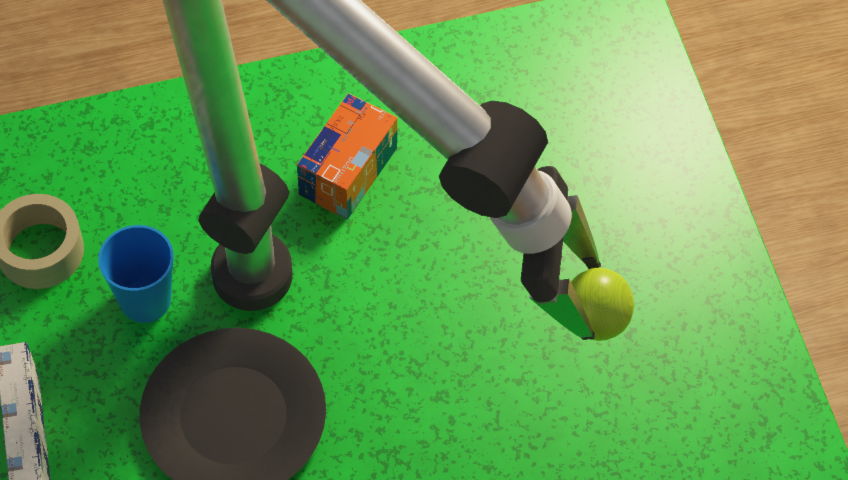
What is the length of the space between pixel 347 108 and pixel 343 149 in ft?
0.194

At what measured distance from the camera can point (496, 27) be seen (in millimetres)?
2559

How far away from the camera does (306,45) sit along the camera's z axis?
11.111 ft

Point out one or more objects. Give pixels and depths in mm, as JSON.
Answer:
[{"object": "plate", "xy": [233, 408], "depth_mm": 2283}]

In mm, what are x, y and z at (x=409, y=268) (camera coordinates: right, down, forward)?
(-18, 34, 2382)

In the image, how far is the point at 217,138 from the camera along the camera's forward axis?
2.063 m

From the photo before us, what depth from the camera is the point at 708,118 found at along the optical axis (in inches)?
98.23

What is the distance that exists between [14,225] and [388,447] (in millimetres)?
531

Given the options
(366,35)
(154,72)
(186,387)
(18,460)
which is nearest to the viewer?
(366,35)

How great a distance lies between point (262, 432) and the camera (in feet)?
7.442

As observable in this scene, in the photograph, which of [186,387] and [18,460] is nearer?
[18,460]

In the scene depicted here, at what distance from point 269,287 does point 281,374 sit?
0.346 ft

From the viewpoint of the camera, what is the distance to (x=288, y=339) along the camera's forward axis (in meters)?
2.332

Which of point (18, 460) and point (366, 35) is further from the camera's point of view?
point (18, 460)

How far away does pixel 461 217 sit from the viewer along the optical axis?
2.418 meters

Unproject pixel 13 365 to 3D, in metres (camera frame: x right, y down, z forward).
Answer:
(-0.460, 0.141, 2.210)

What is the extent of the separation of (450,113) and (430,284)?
620mm

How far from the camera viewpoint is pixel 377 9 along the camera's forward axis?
342.6cm
